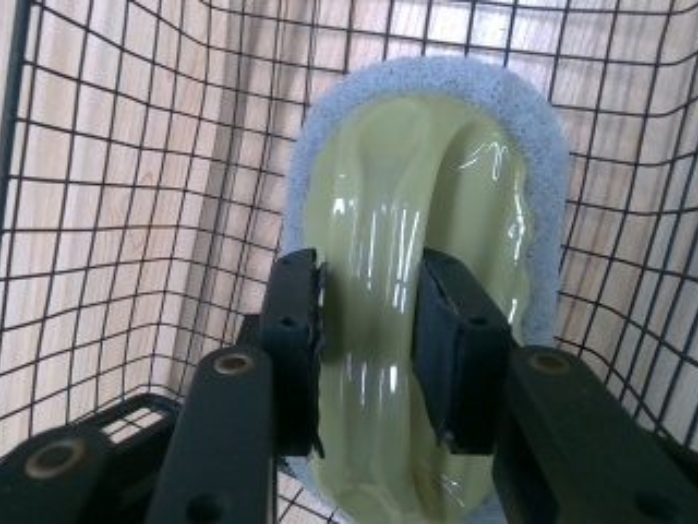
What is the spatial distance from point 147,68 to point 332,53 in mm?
76

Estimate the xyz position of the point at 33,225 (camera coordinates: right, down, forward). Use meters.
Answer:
(-0.145, -0.017, 0.207)

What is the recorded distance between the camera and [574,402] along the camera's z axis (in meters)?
0.064

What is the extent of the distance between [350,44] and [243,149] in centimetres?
5.1

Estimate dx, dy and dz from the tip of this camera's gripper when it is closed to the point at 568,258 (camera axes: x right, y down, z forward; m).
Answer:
(0.062, -0.008, 0.029)

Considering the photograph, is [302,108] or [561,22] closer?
[561,22]

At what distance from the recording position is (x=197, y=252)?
6.95 inches

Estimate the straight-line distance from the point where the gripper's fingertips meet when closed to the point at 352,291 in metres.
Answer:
0.023

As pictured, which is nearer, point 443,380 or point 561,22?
point 443,380

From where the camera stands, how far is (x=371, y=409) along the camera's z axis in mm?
91

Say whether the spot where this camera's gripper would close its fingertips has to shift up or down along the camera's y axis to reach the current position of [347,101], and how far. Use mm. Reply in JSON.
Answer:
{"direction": "up", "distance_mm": 48}

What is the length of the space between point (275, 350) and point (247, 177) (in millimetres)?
108

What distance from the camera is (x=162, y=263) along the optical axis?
7.08 inches

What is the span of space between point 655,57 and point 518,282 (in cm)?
8.2

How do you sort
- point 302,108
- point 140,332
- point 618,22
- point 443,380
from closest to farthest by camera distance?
point 443,380 → point 618,22 → point 302,108 → point 140,332

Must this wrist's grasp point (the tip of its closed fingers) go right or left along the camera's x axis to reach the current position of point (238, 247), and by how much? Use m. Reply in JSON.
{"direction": "left", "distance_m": 0.042}

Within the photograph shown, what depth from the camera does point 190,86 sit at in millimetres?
172

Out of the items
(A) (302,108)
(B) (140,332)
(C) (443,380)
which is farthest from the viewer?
(B) (140,332)

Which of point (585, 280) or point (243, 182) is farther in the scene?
point (243, 182)

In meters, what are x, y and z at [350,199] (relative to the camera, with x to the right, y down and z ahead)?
(0.000, -0.012, 0.093)

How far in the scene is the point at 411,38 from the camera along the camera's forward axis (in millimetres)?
150

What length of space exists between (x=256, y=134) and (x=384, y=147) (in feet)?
0.283

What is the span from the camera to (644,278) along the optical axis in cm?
14.0

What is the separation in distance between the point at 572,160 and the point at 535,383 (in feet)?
0.310

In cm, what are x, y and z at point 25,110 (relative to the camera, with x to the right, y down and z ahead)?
(-14.6, -6.8, 20.2)

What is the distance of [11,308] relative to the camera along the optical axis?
0.705 feet

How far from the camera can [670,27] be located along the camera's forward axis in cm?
13.1
